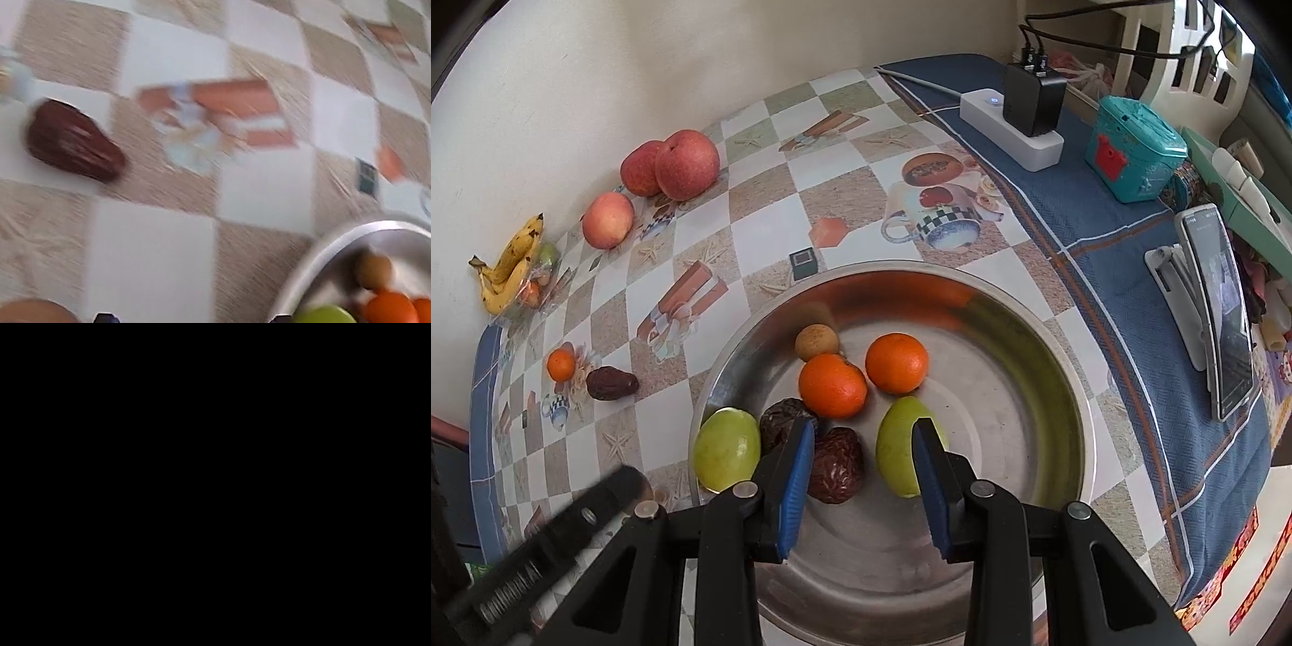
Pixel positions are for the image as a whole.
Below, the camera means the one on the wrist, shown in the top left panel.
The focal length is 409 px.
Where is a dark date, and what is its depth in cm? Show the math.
Location: (74, 142)
Edge pixels: (66, 172), (89, 117)
Span in pixels = sqrt((89 - 66)**2 + (172 - 117)**2) = 60 px
Real span ~ 2.8 cm
Distance = focal length * real span / span in pixels = 409 * 2.8 / 60 = 19.1 cm
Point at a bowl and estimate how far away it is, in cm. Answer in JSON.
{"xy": [300, 281], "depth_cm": 19.5}
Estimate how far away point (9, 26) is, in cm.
20.9
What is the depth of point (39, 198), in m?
0.194
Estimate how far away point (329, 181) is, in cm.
26.3
